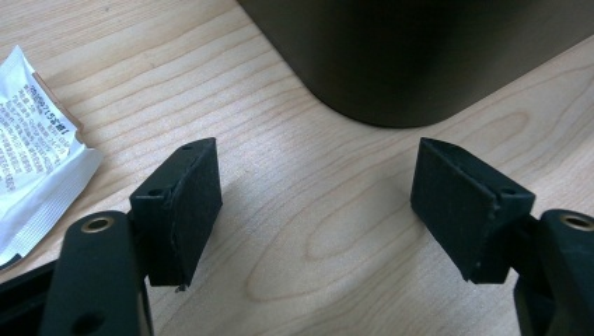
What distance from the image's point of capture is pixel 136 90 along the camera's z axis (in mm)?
123

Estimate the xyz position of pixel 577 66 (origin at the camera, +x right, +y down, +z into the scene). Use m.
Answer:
(0.123, -0.044, 0.132)

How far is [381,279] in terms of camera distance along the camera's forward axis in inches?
3.67

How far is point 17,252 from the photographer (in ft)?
0.30

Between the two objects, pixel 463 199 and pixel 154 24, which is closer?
pixel 463 199

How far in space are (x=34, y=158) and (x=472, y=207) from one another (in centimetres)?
14.1

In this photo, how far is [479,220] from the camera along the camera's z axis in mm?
65

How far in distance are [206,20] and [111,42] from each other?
43mm

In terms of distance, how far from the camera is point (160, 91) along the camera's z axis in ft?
0.41

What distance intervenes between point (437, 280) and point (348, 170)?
45 mm

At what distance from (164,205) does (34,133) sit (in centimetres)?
8.4

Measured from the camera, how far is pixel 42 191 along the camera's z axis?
0.314ft

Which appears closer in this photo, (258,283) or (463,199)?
(463,199)

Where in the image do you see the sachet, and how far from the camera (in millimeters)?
(38, 153), 109 millimeters

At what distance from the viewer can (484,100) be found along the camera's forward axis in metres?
0.12

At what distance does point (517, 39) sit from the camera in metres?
0.09

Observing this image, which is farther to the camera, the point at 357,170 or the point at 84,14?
the point at 84,14

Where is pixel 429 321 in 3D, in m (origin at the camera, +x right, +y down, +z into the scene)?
(0.039, 0.045, 0.088)
